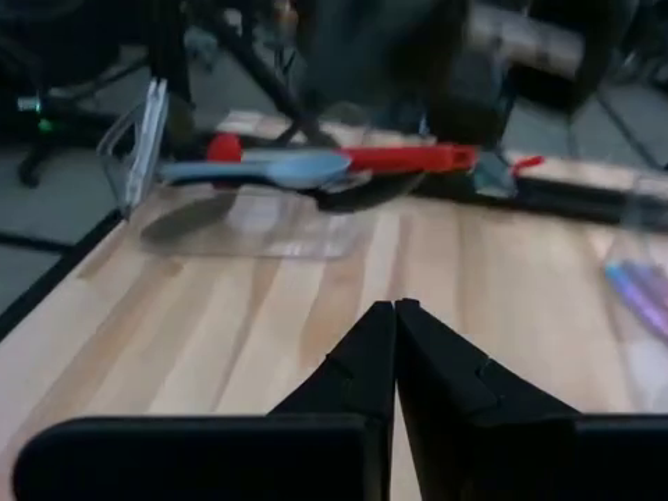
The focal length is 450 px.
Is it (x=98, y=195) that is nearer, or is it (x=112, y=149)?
(x=112, y=149)

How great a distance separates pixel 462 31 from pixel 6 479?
36.1 centimetres

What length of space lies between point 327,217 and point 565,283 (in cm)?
27.0

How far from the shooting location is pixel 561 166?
26.22 inches

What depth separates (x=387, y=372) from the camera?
0.071 meters

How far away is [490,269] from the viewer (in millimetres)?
476

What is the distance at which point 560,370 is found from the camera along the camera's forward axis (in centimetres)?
37.3

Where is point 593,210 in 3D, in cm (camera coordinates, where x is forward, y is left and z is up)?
(55.3, -32.9, 5.0)

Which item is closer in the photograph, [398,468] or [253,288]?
[398,468]

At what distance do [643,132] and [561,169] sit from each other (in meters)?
2.958

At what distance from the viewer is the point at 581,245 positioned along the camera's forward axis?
0.520m

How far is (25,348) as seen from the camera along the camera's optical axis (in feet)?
1.206

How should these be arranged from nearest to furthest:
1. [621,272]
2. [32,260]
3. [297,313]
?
[297,313] → [621,272] → [32,260]

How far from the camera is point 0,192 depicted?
6.562 ft

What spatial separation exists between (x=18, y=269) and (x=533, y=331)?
1.767 metres

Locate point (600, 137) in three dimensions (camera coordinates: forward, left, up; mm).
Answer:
(2806, -1722, 733)

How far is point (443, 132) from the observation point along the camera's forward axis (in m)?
0.524
